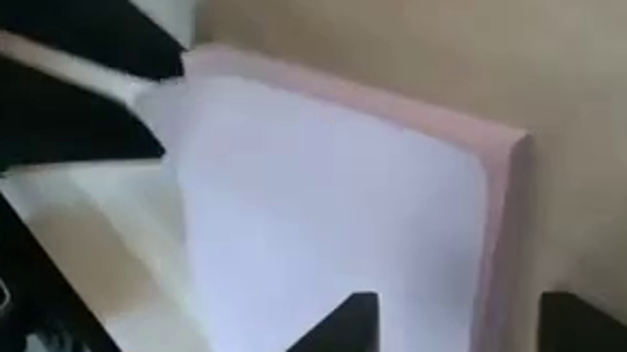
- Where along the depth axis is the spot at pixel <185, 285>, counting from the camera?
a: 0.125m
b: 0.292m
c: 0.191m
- c
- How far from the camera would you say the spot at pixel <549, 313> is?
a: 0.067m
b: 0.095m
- b
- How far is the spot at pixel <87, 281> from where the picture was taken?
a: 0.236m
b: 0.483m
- a
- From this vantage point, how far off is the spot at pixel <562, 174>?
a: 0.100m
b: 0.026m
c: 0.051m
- a
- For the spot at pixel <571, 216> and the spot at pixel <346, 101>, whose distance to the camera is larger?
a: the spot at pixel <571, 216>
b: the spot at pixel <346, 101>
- b
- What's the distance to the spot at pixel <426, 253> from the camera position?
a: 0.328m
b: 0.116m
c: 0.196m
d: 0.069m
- b
